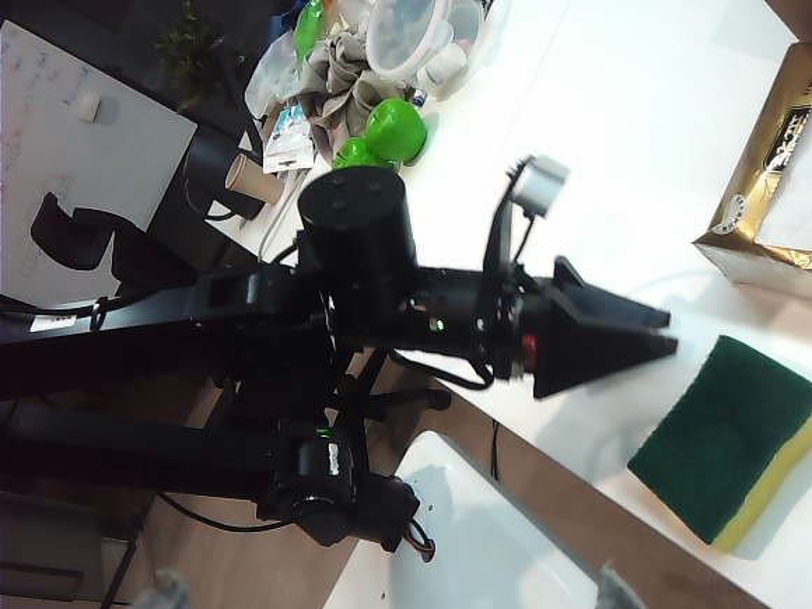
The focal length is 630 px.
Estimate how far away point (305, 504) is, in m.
0.512
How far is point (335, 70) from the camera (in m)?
0.930
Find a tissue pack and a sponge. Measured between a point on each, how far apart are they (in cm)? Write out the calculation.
Tissue pack: at (800, 184), depth ≈ 33.9 cm
Sponge: at (727, 436), depth ≈ 36.3 cm
Difference in the image plane ≈ 14.0 cm
Depth difference = 36.3 - 33.9 = 2.4 cm
Distance = sqrt(difference in the image plane^2 + depth difference^2) = sqrt(14.0^2 + 2.4^2) = 14.2 cm
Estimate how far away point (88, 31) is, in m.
3.162
